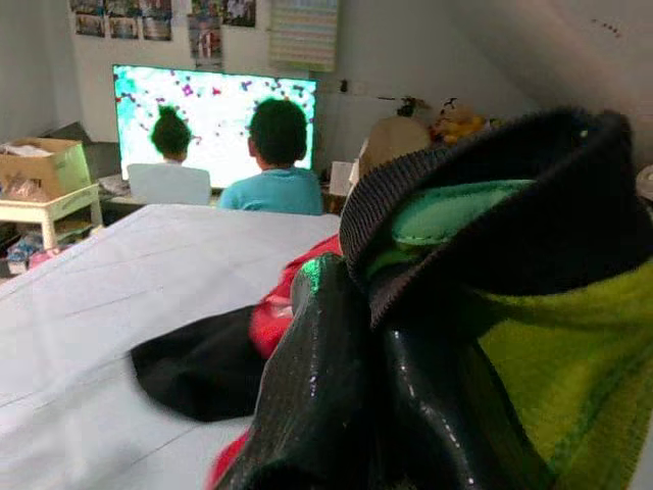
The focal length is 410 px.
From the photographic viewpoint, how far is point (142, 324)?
0.409m

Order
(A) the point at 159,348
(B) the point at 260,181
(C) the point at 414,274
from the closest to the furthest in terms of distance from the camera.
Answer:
(C) the point at 414,274 → (A) the point at 159,348 → (B) the point at 260,181

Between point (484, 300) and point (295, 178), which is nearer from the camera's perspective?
point (484, 300)

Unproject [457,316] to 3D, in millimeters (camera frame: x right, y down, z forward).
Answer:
(22, 13, 70)

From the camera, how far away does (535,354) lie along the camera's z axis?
72 mm

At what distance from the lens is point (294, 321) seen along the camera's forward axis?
0.070m

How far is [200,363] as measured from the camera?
1.058 ft

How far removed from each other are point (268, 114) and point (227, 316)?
86.9 cm

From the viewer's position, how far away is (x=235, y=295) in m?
0.483

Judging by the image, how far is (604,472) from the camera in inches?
2.87

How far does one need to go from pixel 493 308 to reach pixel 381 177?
0.097ft

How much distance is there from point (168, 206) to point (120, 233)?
0.629 ft

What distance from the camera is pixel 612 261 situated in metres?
0.065

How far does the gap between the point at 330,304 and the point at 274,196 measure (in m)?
1.062

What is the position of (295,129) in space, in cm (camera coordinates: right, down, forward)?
(-8.8, -31.4, 115.3)

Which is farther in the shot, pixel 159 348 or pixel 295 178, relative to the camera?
pixel 295 178

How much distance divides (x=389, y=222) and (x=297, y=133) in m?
1.135

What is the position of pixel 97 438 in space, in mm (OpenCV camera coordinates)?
(-154, 132, 276)

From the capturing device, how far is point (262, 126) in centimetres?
113.9

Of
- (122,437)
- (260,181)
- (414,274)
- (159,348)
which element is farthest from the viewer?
(260,181)

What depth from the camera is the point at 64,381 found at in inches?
12.64

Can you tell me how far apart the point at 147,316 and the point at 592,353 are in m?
0.424

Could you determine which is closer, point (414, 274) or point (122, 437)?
point (414, 274)
